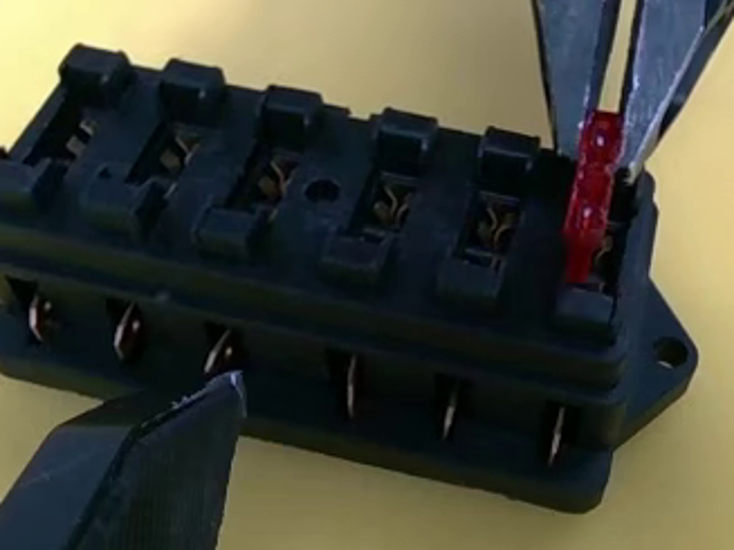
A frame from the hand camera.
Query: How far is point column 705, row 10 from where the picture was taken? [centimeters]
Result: Approx. 11.5 centimeters.
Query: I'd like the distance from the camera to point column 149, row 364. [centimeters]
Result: Approx. 13.3 centimeters.
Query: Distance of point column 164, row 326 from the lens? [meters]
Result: Approx. 0.128 meters.
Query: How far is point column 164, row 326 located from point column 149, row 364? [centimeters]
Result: Approx. 0.8 centimeters.
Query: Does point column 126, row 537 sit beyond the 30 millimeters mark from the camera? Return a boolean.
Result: True
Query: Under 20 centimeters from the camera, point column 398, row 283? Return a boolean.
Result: True
